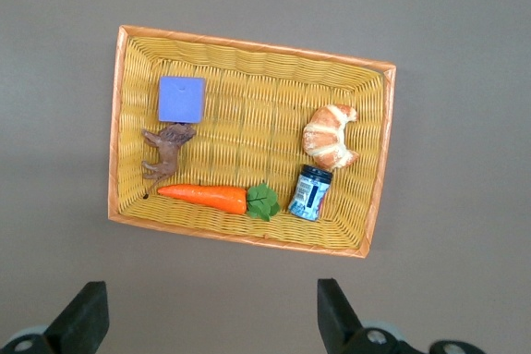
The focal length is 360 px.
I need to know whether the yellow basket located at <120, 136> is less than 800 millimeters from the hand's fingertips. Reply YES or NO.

YES

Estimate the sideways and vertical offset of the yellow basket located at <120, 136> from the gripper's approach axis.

left 154 millimeters / up 46 millimeters

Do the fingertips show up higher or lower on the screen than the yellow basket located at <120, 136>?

lower

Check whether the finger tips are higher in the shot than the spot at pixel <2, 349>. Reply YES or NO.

YES

